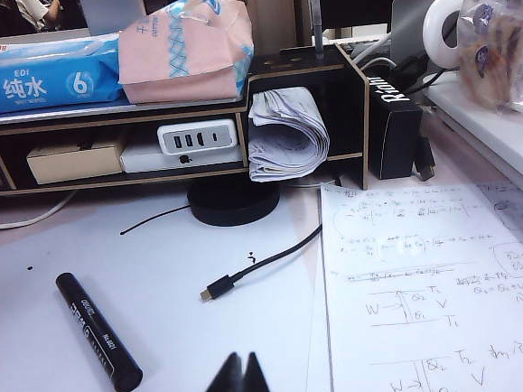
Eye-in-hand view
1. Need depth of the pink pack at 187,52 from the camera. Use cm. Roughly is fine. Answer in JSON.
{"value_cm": 38}
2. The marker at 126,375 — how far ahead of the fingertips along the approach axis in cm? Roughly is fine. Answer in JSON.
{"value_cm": 10}
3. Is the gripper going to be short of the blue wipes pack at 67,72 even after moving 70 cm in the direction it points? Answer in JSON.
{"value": false}
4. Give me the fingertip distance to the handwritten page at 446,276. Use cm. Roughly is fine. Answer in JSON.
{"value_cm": 27}
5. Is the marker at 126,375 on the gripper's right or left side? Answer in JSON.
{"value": "left"}
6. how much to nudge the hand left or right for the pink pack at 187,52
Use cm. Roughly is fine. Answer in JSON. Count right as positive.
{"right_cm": -9}
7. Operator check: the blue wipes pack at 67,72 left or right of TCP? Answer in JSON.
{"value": "left"}
